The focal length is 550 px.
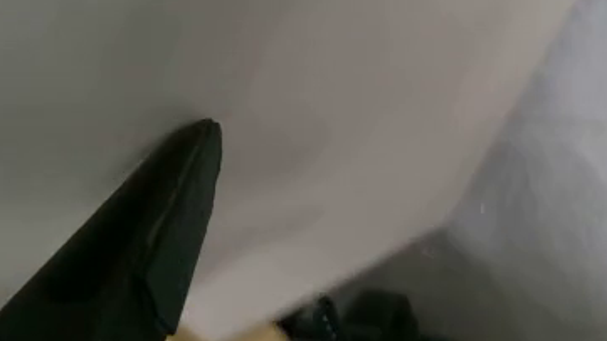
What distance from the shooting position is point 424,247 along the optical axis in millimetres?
676

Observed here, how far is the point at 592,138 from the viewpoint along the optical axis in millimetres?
575

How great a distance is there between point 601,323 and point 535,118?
9.71 inches

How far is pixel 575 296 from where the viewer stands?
0.601 metres

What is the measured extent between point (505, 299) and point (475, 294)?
3.6 cm

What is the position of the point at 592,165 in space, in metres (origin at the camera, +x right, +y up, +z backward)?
(0.324, 0.005, -0.576)

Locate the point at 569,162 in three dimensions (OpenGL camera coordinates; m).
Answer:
(0.302, 0.009, -0.588)

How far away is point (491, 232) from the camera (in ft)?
2.078

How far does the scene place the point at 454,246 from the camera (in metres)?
0.655

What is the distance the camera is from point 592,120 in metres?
0.575

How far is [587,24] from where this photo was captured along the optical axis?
577mm

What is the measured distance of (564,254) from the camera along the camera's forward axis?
0.599 m

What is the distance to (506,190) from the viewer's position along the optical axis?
2.045 feet

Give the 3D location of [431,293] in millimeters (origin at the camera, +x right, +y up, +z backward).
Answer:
(160, -153, -675)
